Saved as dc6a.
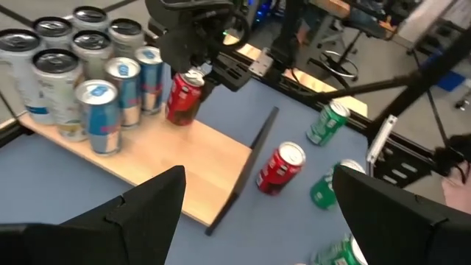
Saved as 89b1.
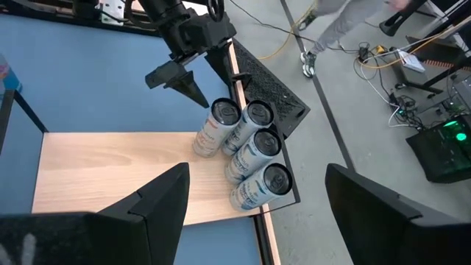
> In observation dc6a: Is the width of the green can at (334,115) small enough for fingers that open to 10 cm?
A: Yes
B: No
A: Yes
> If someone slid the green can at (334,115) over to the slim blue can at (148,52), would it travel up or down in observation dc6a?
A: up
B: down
A: up
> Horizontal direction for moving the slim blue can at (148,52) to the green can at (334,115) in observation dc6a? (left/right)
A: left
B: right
B: right
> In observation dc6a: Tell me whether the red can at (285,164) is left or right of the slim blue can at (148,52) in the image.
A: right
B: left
A: right
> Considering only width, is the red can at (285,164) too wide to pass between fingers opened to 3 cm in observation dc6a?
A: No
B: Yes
B: Yes
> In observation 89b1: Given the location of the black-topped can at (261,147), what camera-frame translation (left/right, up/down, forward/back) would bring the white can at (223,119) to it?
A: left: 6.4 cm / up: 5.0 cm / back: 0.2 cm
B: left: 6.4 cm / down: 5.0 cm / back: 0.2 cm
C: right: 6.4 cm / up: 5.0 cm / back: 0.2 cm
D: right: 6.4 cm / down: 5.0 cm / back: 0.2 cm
D: right: 6.4 cm / down: 5.0 cm / back: 0.2 cm
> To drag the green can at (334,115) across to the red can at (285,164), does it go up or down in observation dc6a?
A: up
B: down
B: down
